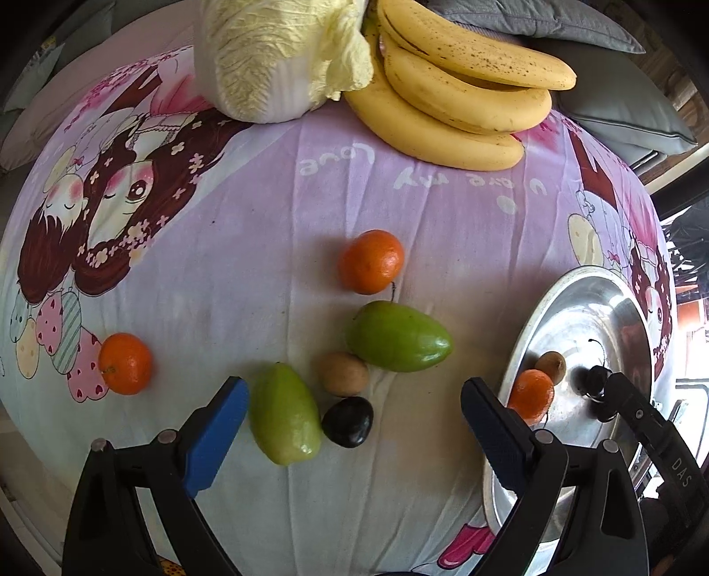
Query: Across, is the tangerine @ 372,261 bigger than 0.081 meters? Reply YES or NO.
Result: NO.
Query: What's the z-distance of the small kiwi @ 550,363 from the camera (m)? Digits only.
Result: 0.143
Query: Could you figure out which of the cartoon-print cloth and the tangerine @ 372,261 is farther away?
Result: cartoon-print cloth
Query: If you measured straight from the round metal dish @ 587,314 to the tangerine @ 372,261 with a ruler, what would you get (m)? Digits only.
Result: 0.195
